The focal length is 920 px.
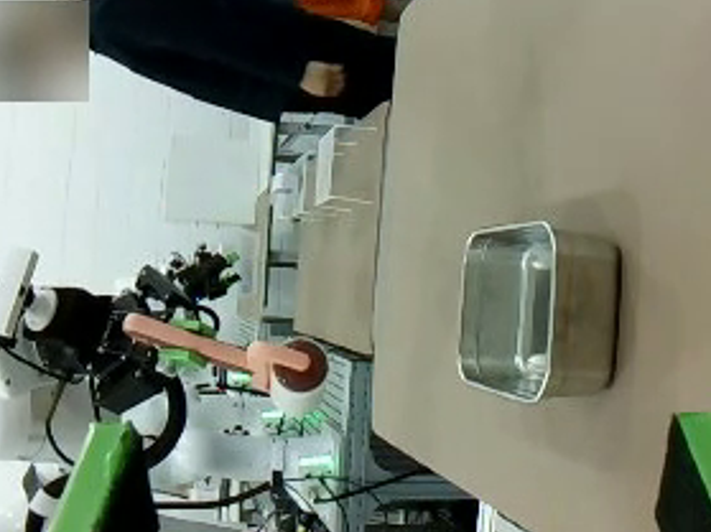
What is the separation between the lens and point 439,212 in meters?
1.039

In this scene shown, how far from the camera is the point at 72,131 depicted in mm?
4898

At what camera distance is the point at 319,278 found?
253.8 cm

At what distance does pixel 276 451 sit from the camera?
2.220 meters

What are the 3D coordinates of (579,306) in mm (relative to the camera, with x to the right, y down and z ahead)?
(149, 28, 604)

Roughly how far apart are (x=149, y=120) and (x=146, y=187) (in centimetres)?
36.8

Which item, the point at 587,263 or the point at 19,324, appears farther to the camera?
the point at 19,324

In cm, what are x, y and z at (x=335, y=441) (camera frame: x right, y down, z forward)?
(-5.2, 42.9, 223.6)

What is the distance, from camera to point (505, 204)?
84.3cm

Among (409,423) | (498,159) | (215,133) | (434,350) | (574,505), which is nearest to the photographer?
(574,505)

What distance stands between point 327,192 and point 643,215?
1761 mm

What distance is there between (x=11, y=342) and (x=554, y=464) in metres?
0.462

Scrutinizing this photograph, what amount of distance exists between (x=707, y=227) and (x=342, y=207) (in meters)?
1.758

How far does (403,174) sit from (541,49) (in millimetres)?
428

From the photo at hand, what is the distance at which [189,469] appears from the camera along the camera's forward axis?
2108 millimetres

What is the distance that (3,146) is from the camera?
189.06 inches

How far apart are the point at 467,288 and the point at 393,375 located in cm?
42.4

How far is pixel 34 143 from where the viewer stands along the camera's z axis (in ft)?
15.880

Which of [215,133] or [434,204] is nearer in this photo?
[434,204]

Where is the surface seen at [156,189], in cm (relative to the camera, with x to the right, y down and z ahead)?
(-109.3, -41.0, 500.0)

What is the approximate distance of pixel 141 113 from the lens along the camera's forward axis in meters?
4.993

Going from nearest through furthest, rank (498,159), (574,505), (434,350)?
(574,505) < (498,159) < (434,350)

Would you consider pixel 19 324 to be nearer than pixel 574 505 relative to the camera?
No
